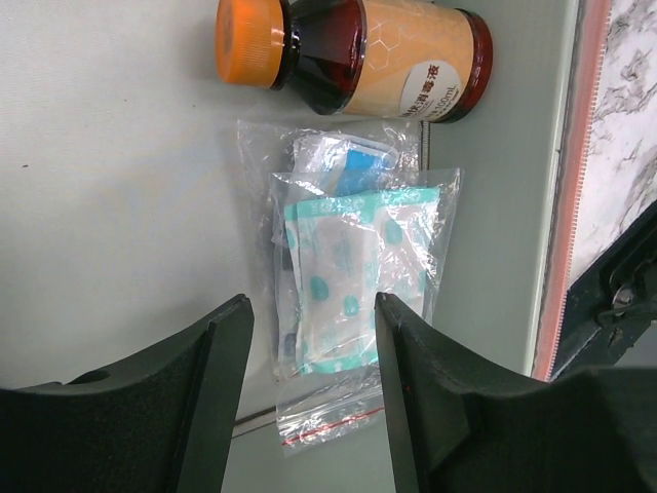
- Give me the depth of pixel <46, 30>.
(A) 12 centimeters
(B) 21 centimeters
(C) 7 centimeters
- A
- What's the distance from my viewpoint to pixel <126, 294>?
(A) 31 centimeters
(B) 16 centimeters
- B
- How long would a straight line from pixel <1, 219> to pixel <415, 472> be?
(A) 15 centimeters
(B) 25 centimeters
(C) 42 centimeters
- A
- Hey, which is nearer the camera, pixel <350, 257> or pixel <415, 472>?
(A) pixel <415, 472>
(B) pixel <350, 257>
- A
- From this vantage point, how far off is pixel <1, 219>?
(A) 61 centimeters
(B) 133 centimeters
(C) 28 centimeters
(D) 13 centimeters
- D
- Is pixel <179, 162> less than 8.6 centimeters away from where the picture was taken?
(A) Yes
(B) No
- B
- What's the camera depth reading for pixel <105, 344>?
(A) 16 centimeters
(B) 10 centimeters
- A
